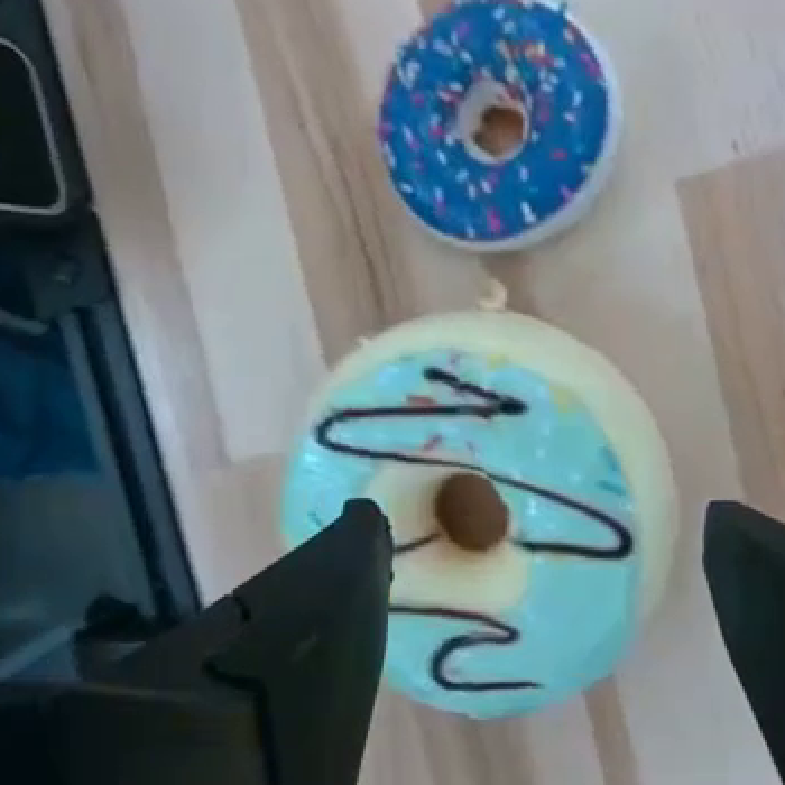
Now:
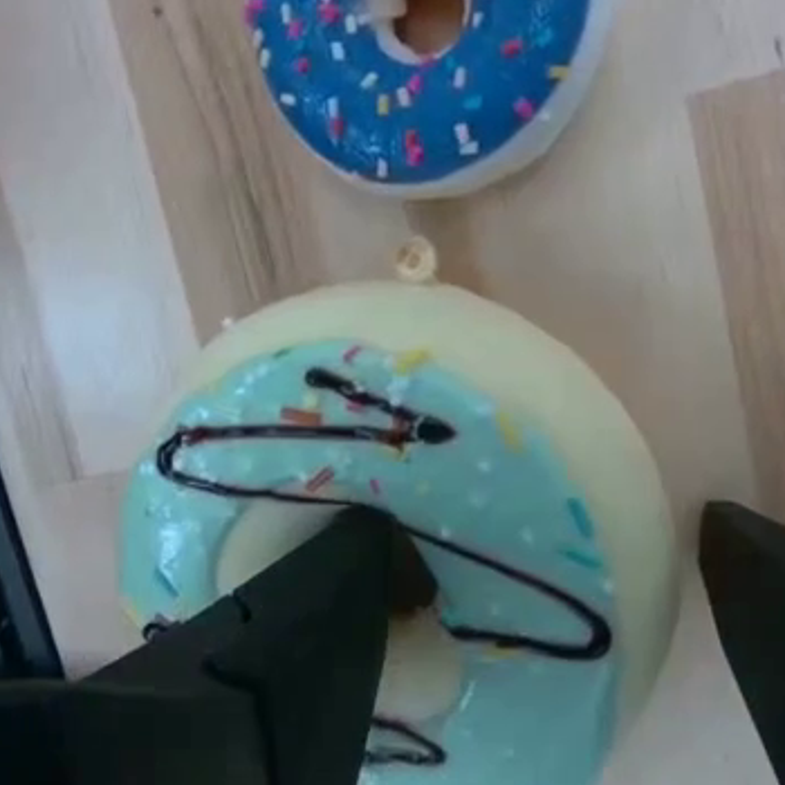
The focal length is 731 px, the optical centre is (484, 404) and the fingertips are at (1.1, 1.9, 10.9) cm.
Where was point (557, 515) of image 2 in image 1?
[594, 459]
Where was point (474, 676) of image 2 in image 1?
[536, 576]
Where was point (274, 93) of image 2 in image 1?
[396, 184]
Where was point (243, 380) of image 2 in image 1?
[379, 376]
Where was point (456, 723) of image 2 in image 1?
[525, 610]
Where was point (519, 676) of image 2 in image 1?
[568, 573]
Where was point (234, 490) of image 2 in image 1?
[370, 453]
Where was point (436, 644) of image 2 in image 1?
[509, 557]
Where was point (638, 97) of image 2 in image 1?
[641, 181]
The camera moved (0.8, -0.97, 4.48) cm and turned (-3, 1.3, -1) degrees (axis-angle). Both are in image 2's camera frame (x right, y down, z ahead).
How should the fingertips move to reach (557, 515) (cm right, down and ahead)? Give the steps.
Match in image 1: (594, 459)
Lens distortion: small
Without the rotation = (594, 459) rotated by (3, -1.3, 1) degrees = (576, 422)
Shift in y = 422 − 515 = -93 px
Pixels from centre = 422 − 404 = 18 px
Depth = (focal length × move down − pixels from centre × move ahead) / shift = (731 × (-0.97) − 18 × 4.48) / (-93) = (-709.07 − 80.64) / (-93) = -789.71 / (-93) = 8.5 cm
Right of the camera = (x − centre x) × depth / focal length = (557 − 484) × 8.5 / 731 = 0.8 cm
Down from the camera = (y − centre y) × depth / focal length = (515 − 404) × 8.5 / 731 = 1.3 cm
Offset = (right, down, depth) − fingertips = (0.8, 1.3, 8.5) − (1.1, 1.9, 10.9) = (-0.3, -0.6, -2.4) cm
If I closed now, would that point be between the fingertips? maybe
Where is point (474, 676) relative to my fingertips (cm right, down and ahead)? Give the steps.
Match in image 1: (536, 576)
Lens distortion: small
Without the rotation = (536, 576) rotated by (3, -1.3, 1) degrees = (516, 537)
Shift in y = 537 − 676 = -139 px
Pixels from centre = 537 − 404 = 133 px
Depth = (focal length × move down − pixels from centre × move ahead) / shift = (731 × (-0.97) − 133 × 4.48) / (-139) = (-709.07 − 595.84) / (-139) = -1304.91 / (-139) = 9.4 cm
Right of the camera = (x − centre x) × depth / focal length = (474 − 484) × 9.4 / 731 = -0.1 cm
Down from the camera = (y − centre y) × depth / focal length = (676 − 404) × 9.4 / 731 = 3.5 cm
Offset = (right, down, depth) − fingertips = (-0.1, 3.5, 9.4) − (1.1, 1.9, 10.9) = (-1.2, 1.6, -1.5) cm
If I closed now, would that point be between the fingertips? yes
